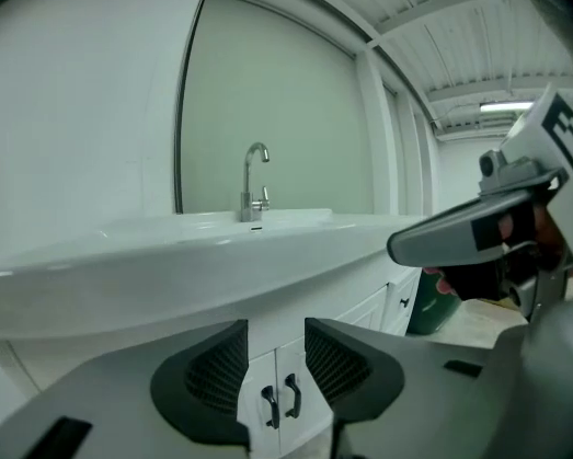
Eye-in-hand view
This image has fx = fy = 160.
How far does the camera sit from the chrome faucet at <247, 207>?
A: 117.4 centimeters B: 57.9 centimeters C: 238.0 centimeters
B
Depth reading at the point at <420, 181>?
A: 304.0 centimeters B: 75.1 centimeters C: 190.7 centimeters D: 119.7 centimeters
C
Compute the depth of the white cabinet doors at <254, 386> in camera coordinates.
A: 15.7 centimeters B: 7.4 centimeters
A
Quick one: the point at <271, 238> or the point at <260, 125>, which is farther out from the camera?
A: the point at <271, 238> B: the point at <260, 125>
B
